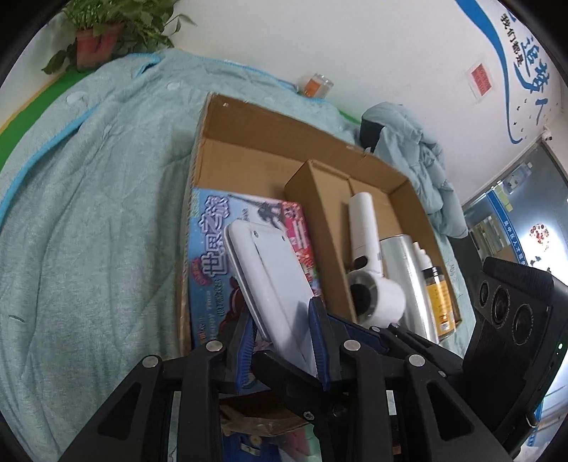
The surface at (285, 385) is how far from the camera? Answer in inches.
That's 3.6 inches.
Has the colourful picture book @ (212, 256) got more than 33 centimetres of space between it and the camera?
no
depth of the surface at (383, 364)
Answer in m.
Its depth is about 0.065 metres.
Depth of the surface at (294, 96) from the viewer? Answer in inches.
Roughly 25.3 inches from the viewpoint.
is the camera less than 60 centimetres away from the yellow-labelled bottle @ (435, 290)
yes
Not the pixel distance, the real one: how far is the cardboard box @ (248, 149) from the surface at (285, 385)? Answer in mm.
The distance is about 355 millimetres.
